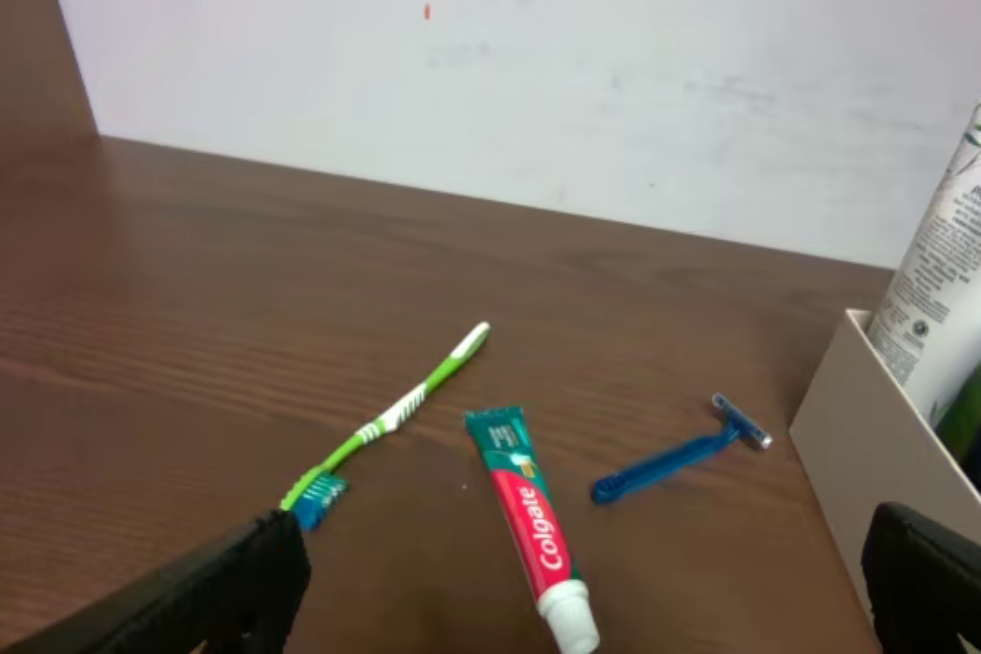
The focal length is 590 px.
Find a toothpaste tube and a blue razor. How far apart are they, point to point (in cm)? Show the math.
Toothpaste tube: pixel (496, 426), depth ~ 32.4 cm
Blue razor: pixel (649, 471), depth ~ 31.5 cm
Gap across the image ~ 8.5 cm
Depth gap = 32.4 - 31.5 = 0.9 cm
Distance = sqrt(gap across the image**2 + depth gap**2) = sqrt(8.5**2 + 0.9**2) = 8.5 cm
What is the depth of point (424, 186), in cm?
60.7
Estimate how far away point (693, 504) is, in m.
0.312
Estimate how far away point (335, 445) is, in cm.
31.1
